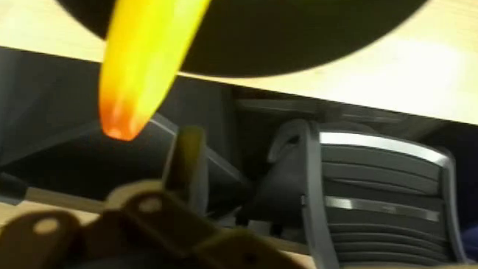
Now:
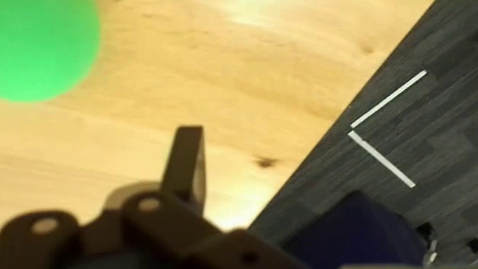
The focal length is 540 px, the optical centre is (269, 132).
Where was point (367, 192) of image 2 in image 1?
out of view
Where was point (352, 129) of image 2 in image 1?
out of view
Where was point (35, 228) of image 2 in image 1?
on the gripper
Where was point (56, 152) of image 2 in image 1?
out of view
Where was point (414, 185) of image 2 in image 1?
out of view
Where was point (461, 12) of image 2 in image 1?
out of view
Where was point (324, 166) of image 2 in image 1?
out of view
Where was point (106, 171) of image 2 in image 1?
out of view
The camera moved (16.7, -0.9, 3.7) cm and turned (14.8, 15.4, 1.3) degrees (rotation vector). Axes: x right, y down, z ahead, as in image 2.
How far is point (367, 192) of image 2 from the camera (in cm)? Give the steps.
Match in image 1: out of view, so can't triangulate
Depth by eye: about 171.2 cm
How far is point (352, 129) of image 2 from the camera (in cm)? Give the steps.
Match in image 1: out of view, so can't triangulate
Depth by eye: about 151.3 cm
